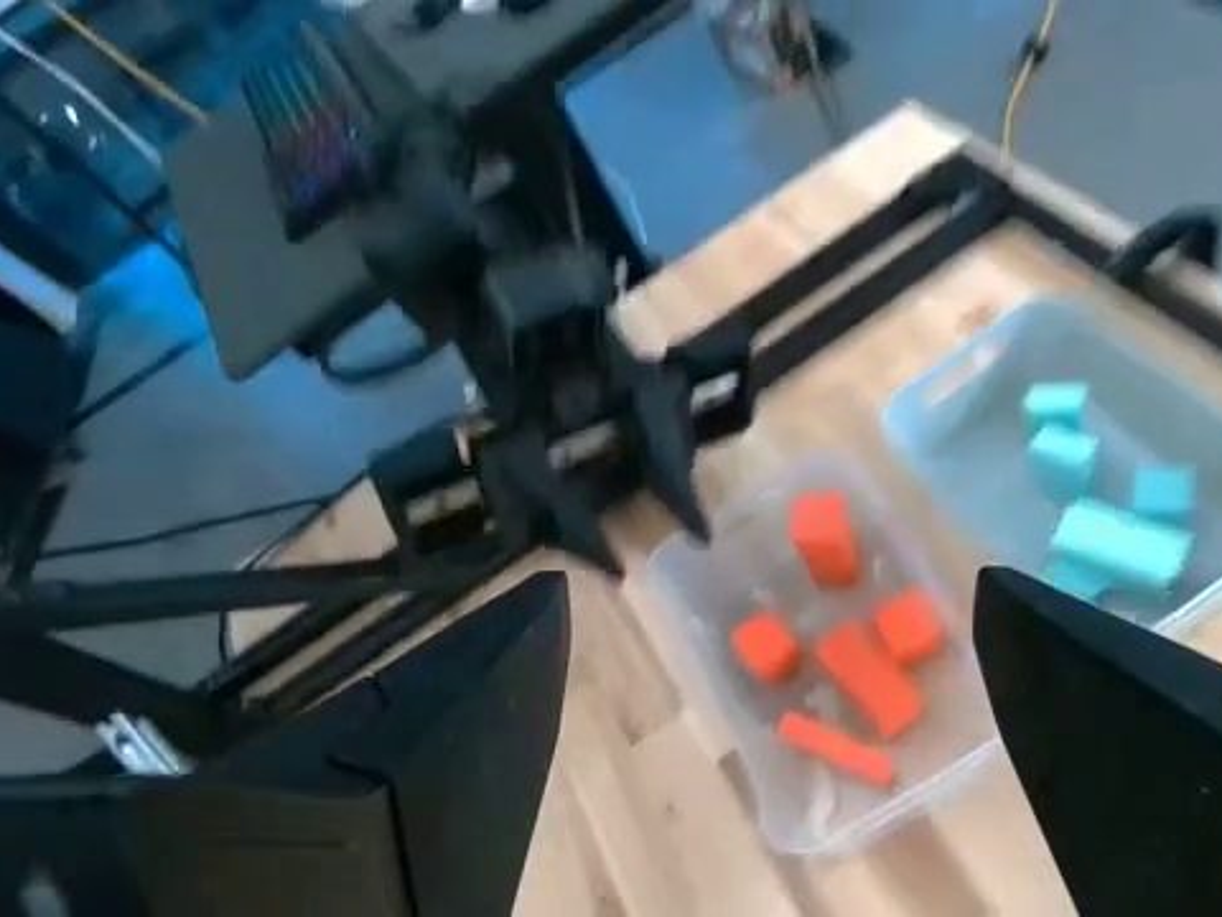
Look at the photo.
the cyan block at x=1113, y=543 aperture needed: 1.4 in.
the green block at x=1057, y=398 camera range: 19.0 in.
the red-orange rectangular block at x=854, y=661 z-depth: 18.5 in.
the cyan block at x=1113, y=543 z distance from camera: 17.4 in.
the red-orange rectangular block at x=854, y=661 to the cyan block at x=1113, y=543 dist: 6.1 in.
